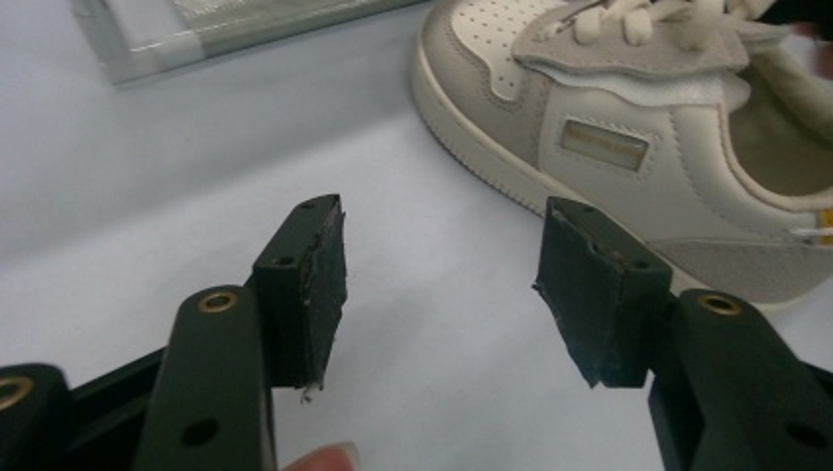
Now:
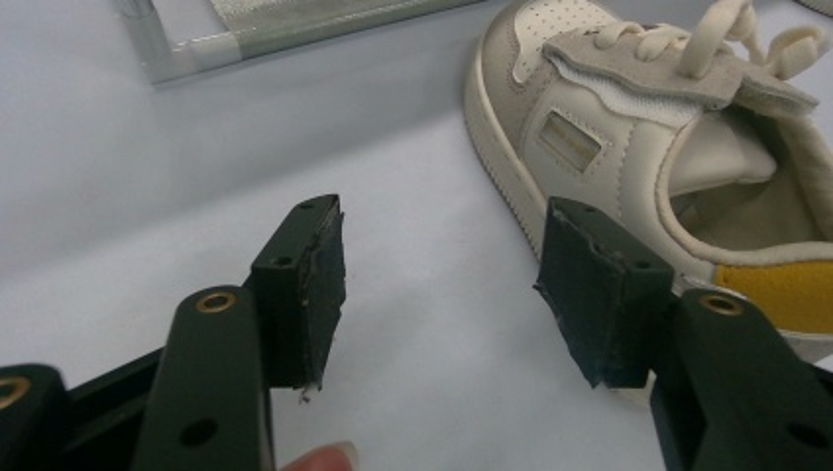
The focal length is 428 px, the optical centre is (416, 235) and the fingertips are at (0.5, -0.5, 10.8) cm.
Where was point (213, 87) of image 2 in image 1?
[175, 86]
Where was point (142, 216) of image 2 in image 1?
[106, 216]
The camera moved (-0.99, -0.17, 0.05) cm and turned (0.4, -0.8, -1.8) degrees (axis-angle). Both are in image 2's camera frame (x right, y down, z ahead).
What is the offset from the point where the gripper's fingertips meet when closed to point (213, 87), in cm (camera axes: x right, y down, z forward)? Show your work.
In image 1: (175, 86)
Lens distortion: small
With the camera's turn undone = (175, 86) rotated by (-0.4, 0.8, 1.8) degrees = (188, 83)
Disparity in x = 188 - 213 = -25 px
Pixels from centre = 188 - 416 = -228 px
Depth = (focal length * move right - pixels from centre * move ahead) / disparity = (428 * (-0.99) - (-228) * 0.05) / (-25) = (-423.72 - (-11.4)) / (-25) = -412.32 / (-25) = 16.5 cm
Right of the camera = (x - centre x) * depth / focal length = (213 - 416) * 16.5 / 428 = -7.8 cm
Down from the camera = (y - centre y) * depth / focal length = (87 - 235) * 16.5 / 428 = -5.7 cm
Offset = (right, down, depth) - fingertips = (-7.8, -5.7, 16.5) - (0.5, -0.5, 10.8) = (-8.3, -5.2, 5.7) cm
If I closed now, would that point be between the fingertips? no
